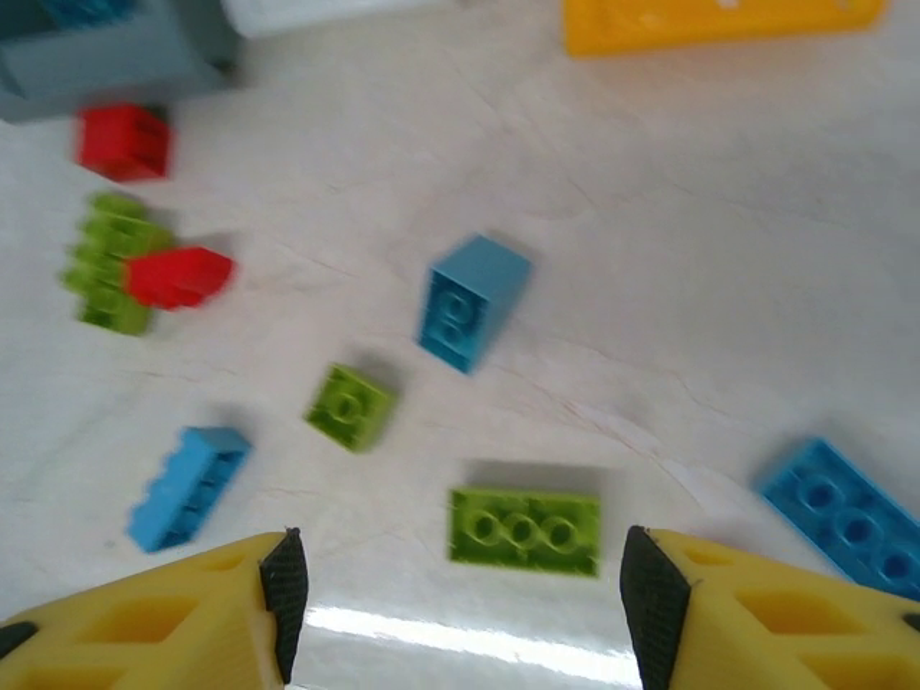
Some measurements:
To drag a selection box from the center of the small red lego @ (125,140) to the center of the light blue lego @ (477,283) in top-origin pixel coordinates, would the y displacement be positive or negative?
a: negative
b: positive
b
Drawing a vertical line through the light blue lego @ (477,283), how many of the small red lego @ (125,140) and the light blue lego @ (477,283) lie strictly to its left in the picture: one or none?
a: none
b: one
b
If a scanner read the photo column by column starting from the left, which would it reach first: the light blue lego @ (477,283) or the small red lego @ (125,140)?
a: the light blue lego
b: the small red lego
b
